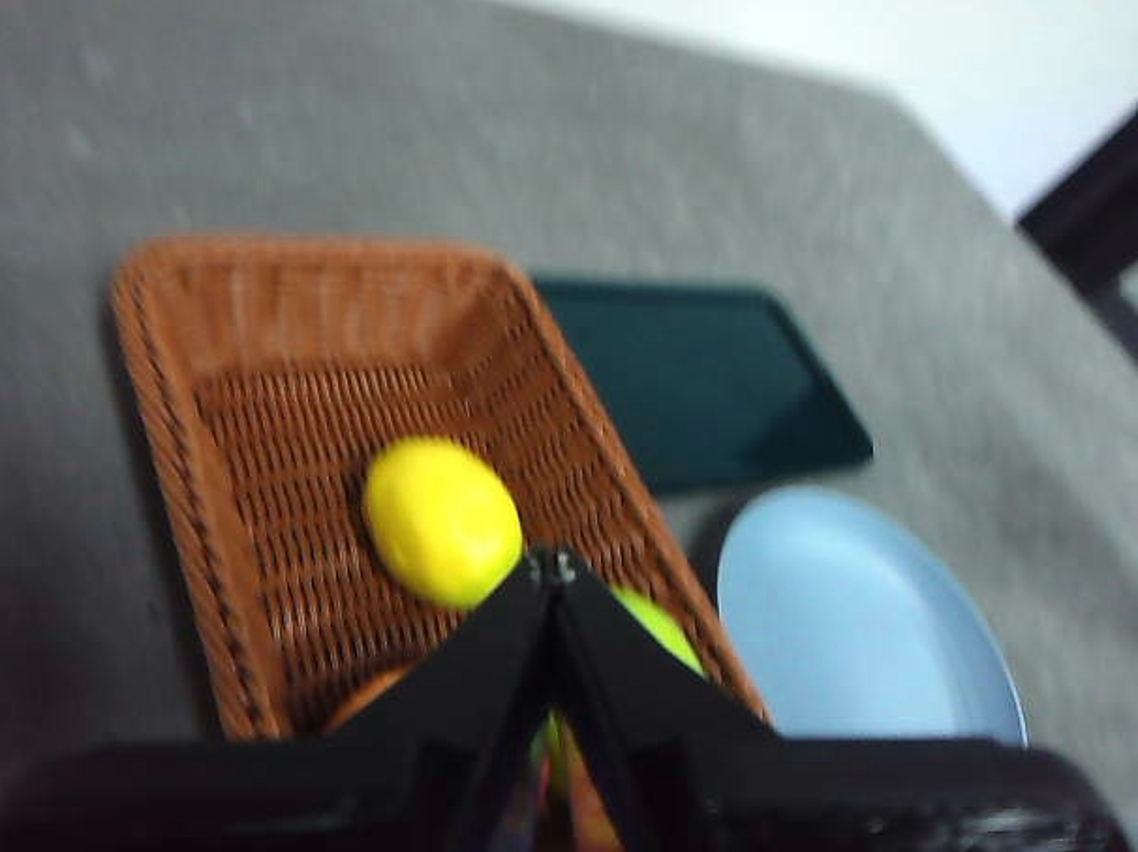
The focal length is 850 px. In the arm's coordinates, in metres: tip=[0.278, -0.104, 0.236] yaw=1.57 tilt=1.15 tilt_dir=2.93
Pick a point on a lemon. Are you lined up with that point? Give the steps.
Lemon: at (440, 520)
Where the gripper would land if lowered vertically: below the image
Error right in the image ≈ 0.027 m
Error up in the image ≈ 0.120 m
Image right, in the arm's axes = (cos(yaw), sin(yaw)) = (cos(1.57), sin(1.57)) = (0.001, 1.000)
Image up, in the arm's axes = (-sin(yaw), cos(yaw)) = (-1.000, 0.001)
Move = error right × image right + error up × image up = 0.027 × (0.001, 1.000) + 0.120 × (-1.000, 0.001) = (-0.120, 0.027) m
Target = tip + move = (0.278, -0.104) + (-0.120, 0.027) = (0.158, -0.077) m
Length of the move = √((-0.120)² + 0.027²) = 0.123 m
Lined up (within 0.02 m)? 0.123 ≥ 0.02, so no
